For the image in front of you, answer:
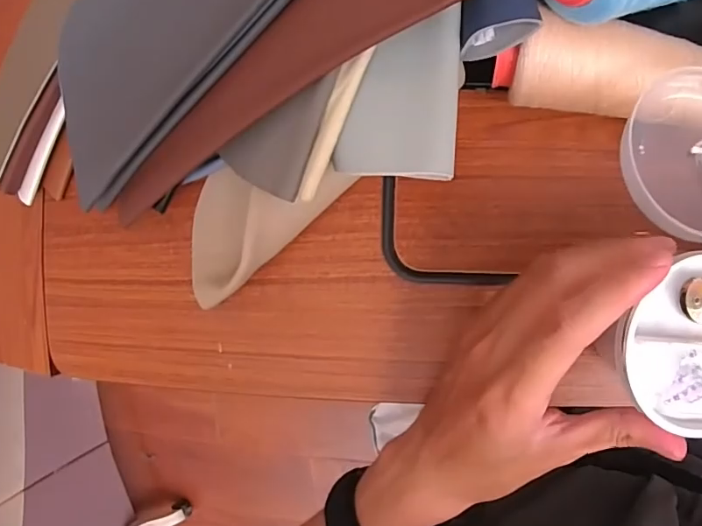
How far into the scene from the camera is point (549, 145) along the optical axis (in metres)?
0.257

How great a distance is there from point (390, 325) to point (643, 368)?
0.442 feet

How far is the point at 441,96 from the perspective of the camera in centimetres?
20.5

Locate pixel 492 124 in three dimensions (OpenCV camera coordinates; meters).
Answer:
(0.071, -0.073, 0.267)

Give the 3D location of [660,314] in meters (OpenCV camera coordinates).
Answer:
(0.116, 0.018, 0.179)

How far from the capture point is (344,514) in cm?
26.4

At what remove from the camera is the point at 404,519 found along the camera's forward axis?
0.242m

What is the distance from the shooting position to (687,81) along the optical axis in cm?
19.9

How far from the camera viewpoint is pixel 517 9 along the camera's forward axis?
0.187m

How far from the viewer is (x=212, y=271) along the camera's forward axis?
29.3 centimetres

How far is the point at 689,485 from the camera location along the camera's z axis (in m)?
0.367

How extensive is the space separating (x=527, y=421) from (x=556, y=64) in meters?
0.150

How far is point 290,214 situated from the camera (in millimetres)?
260

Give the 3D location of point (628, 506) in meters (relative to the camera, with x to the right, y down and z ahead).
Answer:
(0.192, 0.176, 0.319)
